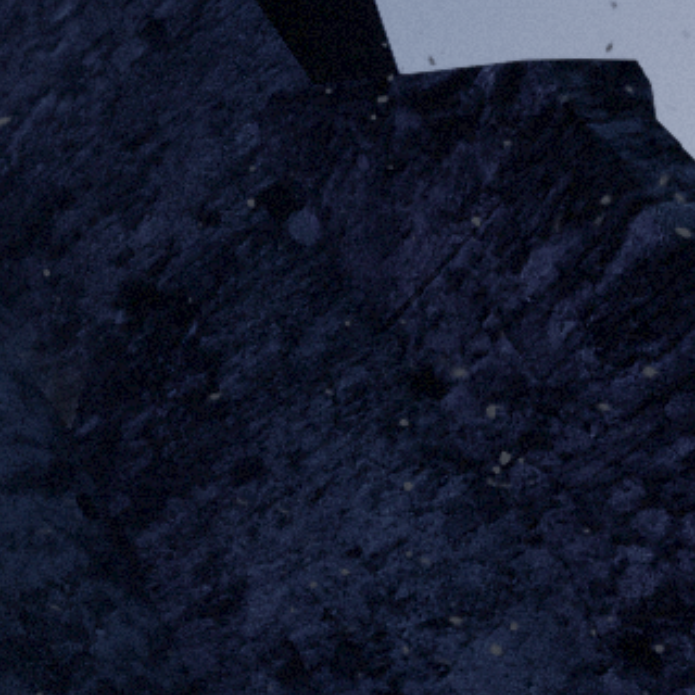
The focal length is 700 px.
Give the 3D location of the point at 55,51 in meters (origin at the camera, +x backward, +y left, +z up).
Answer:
(-4.81, 2.00, 1.99)

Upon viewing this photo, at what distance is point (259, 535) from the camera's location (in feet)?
12.3

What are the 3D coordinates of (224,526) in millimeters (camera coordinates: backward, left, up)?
(-3807, 702, -1020)

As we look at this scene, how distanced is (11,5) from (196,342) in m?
2.95

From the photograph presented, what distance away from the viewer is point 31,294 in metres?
4.51

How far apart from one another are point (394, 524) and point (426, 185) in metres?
1.67

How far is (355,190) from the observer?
3654mm

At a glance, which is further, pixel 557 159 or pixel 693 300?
pixel 557 159

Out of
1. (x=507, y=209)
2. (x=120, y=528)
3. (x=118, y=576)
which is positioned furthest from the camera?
(x=120, y=528)

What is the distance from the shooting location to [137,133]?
14.7ft

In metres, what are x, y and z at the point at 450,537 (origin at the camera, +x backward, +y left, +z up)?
(-3.44, -0.51, -0.96)

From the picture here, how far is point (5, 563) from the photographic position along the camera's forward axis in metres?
3.04

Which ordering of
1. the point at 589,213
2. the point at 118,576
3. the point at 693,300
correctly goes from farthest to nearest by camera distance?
the point at 118,576 → the point at 589,213 → the point at 693,300

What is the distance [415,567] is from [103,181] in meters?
3.08

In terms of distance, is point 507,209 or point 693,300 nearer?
point 693,300

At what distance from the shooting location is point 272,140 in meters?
4.08

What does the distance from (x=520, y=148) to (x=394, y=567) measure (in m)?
2.05

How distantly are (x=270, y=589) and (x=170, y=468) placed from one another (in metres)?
0.93

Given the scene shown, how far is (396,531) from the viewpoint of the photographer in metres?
3.53

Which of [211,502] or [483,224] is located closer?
[483,224]

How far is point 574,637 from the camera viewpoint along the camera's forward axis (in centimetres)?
319

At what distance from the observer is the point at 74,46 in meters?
4.76

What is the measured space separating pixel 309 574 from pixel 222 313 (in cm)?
157
